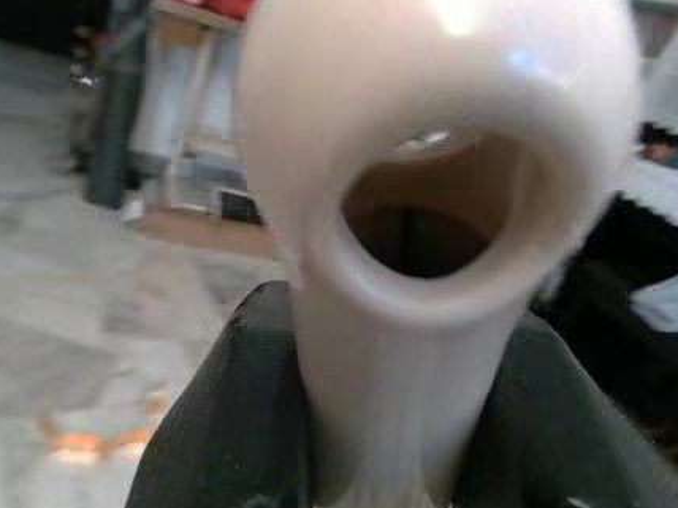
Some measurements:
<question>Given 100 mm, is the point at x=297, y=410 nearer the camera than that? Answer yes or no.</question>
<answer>yes</answer>
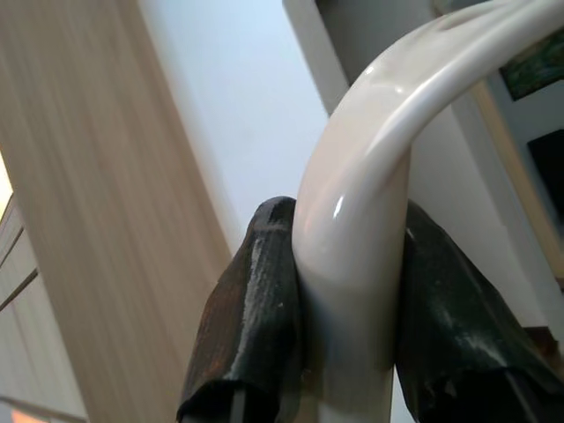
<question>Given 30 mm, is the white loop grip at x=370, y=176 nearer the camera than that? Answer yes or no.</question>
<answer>no</answer>
